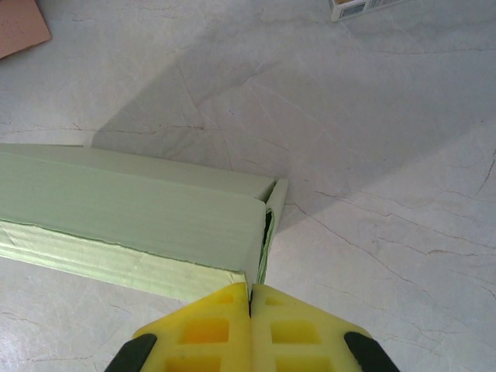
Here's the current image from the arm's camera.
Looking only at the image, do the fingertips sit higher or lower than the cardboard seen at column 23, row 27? lower
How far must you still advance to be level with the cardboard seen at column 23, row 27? 7.3 inches
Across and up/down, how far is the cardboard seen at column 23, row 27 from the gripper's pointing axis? left by 6.6 inches, up by 3.1 inches
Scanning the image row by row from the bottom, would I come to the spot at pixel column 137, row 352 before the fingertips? yes
